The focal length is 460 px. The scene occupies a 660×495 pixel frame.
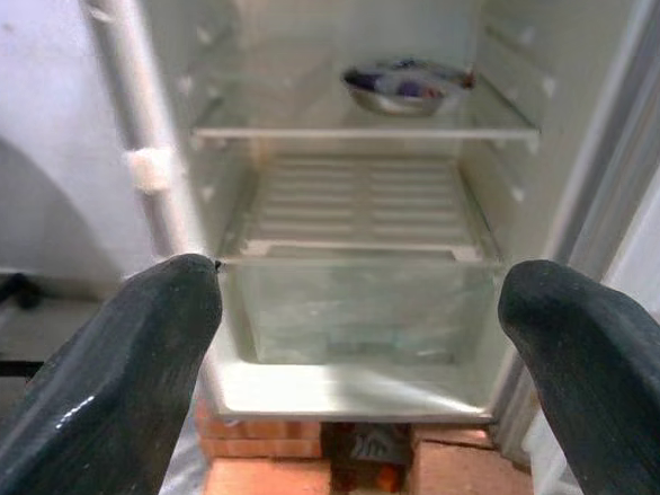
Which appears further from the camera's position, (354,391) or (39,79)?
(39,79)

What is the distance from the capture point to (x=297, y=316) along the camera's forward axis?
2.333 ft

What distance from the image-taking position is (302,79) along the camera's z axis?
0.54 metres

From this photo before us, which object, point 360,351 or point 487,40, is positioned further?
point 360,351

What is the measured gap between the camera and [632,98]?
15.08 inches

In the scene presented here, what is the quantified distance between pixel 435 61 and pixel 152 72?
46.9 centimetres

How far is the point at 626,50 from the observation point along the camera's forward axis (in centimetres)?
37.9

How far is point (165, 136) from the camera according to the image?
45.5cm

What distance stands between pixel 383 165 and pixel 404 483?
1.925ft

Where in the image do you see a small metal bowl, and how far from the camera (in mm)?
(403, 86), 554 mm

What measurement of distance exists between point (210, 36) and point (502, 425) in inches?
26.44

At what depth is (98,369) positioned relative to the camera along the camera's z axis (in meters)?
0.06

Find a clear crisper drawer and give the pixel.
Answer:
[359, 305]

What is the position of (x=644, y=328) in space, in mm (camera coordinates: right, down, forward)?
(47, 12, 68)

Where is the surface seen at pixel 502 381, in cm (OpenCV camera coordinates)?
(24.8, 19.3, 64.8)

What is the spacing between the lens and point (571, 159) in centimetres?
45.6

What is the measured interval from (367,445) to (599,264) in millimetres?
648

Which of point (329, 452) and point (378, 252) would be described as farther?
point (329, 452)

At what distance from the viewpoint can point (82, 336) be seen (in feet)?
0.21
